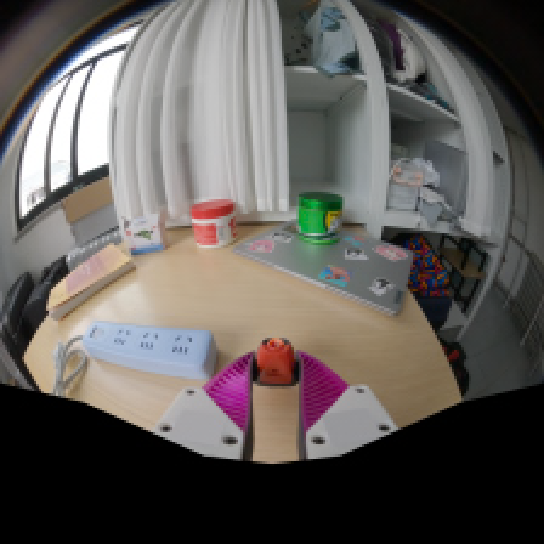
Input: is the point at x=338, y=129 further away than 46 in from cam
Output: No
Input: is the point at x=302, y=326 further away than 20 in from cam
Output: No
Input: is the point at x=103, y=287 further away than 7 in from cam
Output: Yes
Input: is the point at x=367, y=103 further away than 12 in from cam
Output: Yes
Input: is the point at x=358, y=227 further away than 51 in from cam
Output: No
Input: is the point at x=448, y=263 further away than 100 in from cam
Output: No
